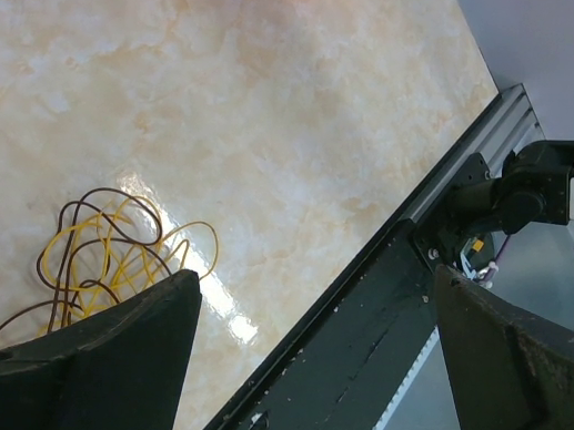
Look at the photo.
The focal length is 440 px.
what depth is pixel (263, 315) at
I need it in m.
0.364m
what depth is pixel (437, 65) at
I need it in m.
0.567m
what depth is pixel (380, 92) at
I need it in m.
0.490m
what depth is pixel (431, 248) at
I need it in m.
0.487m
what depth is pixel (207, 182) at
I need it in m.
0.352m
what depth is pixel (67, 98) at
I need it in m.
0.302m
